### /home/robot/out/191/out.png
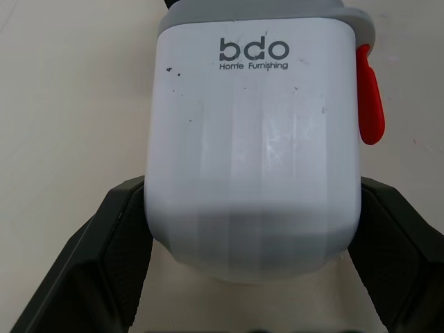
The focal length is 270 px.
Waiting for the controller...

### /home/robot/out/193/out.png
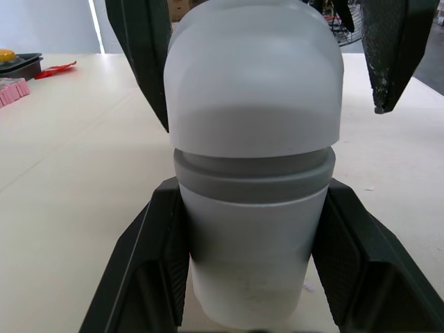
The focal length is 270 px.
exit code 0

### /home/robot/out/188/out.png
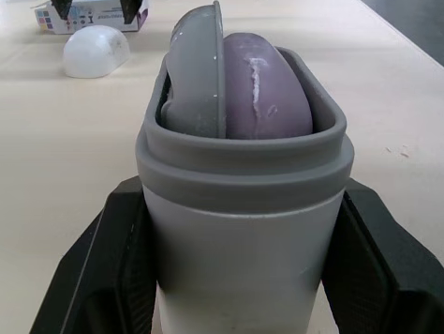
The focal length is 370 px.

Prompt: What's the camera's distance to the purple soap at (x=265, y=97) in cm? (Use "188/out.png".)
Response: 7.0 cm.

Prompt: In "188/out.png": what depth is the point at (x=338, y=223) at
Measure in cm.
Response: 7.7 cm.

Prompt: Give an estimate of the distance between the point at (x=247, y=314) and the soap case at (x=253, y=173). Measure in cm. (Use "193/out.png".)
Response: 5.1 cm.

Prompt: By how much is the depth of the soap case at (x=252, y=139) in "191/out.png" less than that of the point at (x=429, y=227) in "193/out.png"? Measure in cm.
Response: 9.6 cm.

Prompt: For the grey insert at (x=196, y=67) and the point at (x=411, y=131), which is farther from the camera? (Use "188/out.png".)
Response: The point at (x=411, y=131).

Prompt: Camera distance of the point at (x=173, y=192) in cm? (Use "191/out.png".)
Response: 6.9 cm.

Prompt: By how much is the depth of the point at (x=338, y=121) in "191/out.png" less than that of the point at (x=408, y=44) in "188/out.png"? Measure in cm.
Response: 31.6 cm.

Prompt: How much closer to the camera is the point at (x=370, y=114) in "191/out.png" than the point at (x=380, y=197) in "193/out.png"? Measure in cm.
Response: 11.0 cm.

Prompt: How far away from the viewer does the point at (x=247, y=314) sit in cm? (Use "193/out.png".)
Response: 8.5 cm.

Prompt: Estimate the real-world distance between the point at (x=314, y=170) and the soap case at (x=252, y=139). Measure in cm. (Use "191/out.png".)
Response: 1.7 cm.

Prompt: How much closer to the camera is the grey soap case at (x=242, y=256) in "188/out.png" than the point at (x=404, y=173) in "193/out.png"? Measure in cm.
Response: 15.1 cm.

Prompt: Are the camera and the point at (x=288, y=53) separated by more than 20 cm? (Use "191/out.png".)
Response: No.

